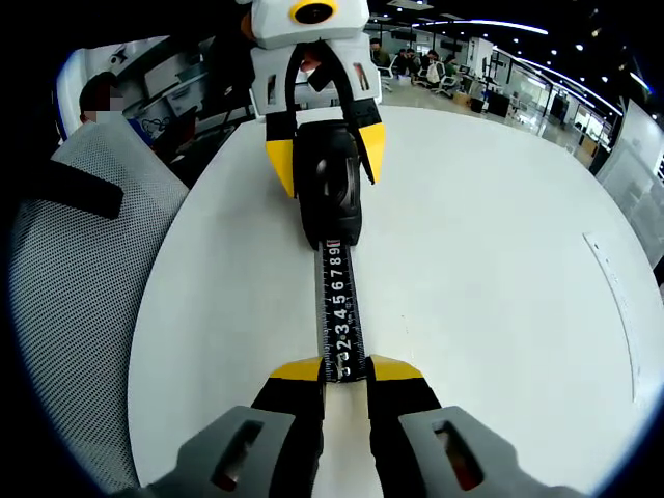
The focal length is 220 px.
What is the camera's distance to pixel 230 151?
12.36 inches

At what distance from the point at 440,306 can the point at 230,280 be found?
0.16 metres

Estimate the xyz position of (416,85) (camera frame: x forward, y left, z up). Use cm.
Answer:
(353.7, -168.1, 370.8)

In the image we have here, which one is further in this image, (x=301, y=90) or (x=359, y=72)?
(x=301, y=90)

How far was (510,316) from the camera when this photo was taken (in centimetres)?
13.1

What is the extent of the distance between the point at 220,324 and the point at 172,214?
0.20 m

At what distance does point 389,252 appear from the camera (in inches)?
6.82

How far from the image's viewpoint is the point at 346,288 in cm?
13.8

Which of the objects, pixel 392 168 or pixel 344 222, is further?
pixel 392 168

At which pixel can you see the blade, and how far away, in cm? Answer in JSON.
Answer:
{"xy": [338, 305], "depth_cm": 13.1}

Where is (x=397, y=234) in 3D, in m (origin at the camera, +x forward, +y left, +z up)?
(0.184, -0.050, 0.017)

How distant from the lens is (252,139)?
0.34 metres

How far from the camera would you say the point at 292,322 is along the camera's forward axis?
0.14 metres

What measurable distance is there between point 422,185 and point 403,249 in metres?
0.10

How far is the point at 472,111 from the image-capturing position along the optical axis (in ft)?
9.01

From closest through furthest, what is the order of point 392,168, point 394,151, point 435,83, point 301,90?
point 392,168 < point 394,151 < point 301,90 < point 435,83

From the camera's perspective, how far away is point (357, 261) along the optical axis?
0.17m

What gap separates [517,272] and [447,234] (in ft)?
0.26
